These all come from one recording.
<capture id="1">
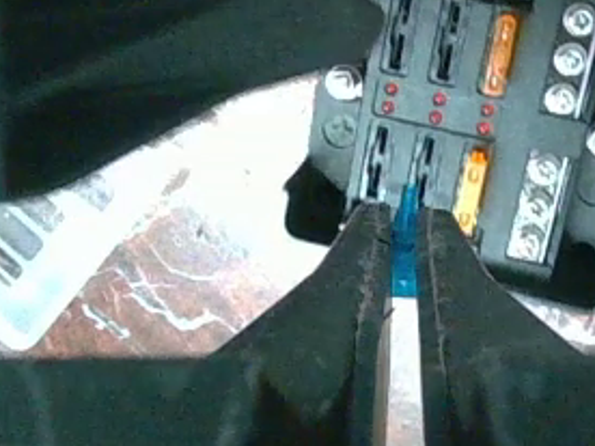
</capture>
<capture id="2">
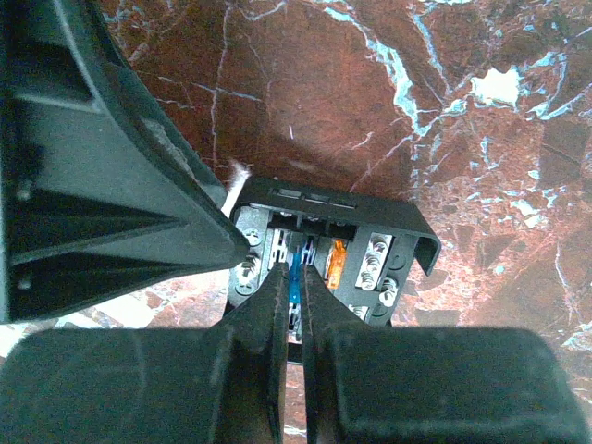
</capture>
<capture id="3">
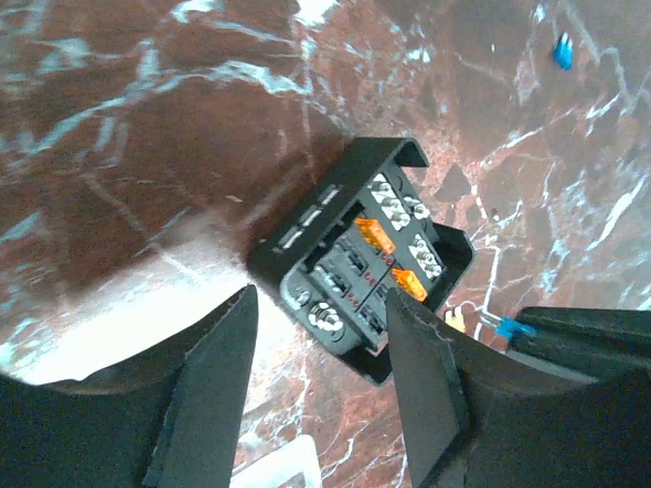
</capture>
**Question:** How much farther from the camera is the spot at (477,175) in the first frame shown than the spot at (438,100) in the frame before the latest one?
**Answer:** 57 mm

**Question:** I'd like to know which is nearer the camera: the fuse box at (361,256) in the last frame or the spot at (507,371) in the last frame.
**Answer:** the spot at (507,371) in the last frame

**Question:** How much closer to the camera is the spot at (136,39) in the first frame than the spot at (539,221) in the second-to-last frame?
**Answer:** 45 mm

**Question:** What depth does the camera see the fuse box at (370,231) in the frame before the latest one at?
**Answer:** 154 mm

